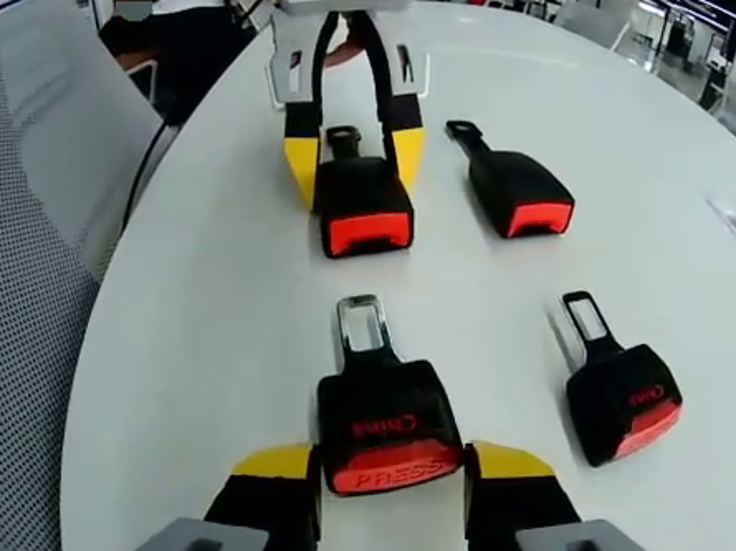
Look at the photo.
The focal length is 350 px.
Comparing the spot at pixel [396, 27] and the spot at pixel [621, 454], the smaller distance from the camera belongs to the spot at pixel [621, 454].
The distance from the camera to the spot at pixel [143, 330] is 6.6 inches.
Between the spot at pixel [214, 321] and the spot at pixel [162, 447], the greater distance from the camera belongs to the spot at pixel [214, 321].
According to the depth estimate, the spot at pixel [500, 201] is 7.6 inches from the camera.
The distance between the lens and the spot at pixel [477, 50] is 20.1 inches.
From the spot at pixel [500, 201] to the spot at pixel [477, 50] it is 19.4 inches.
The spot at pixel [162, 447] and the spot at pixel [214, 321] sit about 2.8 inches from each other.
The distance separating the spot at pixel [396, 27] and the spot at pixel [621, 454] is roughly 9.8 inches.
